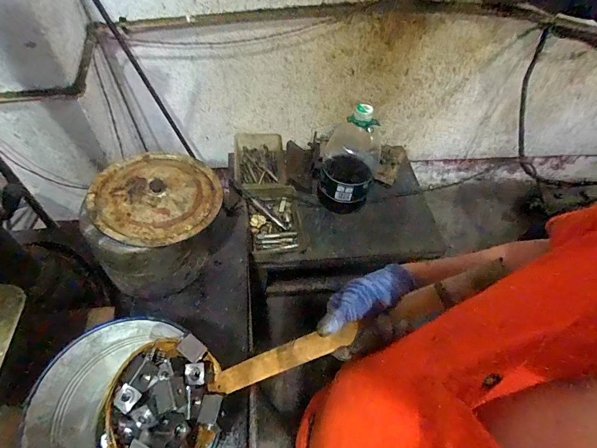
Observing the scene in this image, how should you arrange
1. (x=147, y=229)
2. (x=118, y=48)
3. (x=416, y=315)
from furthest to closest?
1. (x=118, y=48)
2. (x=147, y=229)
3. (x=416, y=315)

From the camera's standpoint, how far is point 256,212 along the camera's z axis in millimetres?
1111

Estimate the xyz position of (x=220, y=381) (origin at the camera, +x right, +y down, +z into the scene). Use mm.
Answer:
(-102, 205, 438)

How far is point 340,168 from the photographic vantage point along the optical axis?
109.1 centimetres

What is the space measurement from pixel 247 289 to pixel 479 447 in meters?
0.654

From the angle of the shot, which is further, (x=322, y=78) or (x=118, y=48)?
(x=322, y=78)

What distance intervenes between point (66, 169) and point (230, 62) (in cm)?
66.0

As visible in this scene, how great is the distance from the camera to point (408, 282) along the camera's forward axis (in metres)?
0.390

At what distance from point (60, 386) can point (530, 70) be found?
1769 millimetres

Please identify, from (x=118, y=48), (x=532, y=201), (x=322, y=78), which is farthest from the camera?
(x=532, y=201)

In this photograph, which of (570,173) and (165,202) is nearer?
(165,202)

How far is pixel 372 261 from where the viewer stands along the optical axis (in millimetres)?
1181

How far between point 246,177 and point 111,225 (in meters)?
0.617

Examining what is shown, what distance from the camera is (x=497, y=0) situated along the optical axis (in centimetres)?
107.9

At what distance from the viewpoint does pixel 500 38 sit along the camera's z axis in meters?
1.223

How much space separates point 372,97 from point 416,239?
1.924 ft

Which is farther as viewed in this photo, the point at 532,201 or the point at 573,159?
the point at 573,159

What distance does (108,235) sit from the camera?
59.0 cm

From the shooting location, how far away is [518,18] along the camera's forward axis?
1.167 m

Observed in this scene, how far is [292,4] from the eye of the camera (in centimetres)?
101.8

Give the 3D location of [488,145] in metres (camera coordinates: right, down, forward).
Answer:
(0.919, -0.385, 1.741)

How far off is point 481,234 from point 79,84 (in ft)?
5.862

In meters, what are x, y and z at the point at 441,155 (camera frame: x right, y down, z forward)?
(0.696, -0.336, 1.741)
